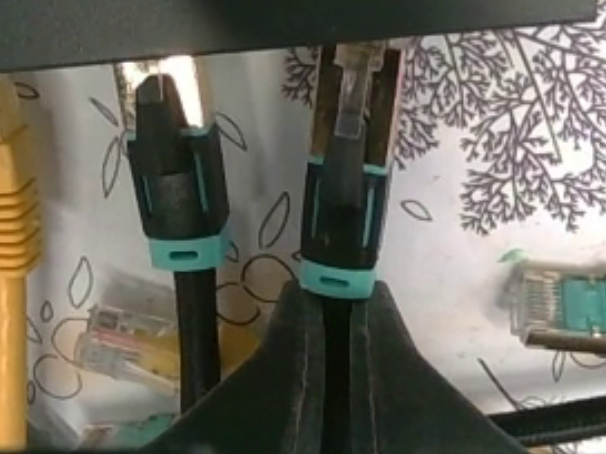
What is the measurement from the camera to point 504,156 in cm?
13.8

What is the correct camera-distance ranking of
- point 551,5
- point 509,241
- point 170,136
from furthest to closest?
point 509,241 > point 170,136 > point 551,5

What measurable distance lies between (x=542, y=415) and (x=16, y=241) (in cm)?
9.2

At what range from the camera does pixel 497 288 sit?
14.9 centimetres

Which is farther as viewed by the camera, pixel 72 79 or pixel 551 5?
pixel 72 79

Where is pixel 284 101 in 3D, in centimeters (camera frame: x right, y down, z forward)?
(-0.3, -2.0, 13.7)

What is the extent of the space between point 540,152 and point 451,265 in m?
0.025

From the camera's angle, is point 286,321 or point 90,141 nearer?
point 286,321

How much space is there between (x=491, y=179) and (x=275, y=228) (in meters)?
0.037

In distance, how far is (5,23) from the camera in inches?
4.26

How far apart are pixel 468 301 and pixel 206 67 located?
6.1 centimetres

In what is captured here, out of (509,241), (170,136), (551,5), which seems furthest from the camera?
(509,241)

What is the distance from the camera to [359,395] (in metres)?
0.095

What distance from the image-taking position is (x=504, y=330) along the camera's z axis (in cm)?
15.3

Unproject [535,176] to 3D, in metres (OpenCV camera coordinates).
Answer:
(0.037, -0.008, 0.139)

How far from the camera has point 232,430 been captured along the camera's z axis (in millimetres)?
84

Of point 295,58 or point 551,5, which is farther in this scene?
point 295,58

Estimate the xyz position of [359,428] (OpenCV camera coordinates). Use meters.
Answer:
(0.006, 0.020, 0.086)

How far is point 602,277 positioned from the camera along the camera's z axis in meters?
0.145

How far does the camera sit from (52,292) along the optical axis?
0.157m

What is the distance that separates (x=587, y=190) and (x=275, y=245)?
52mm

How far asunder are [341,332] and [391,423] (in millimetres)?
37

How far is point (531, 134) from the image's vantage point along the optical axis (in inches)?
5.34
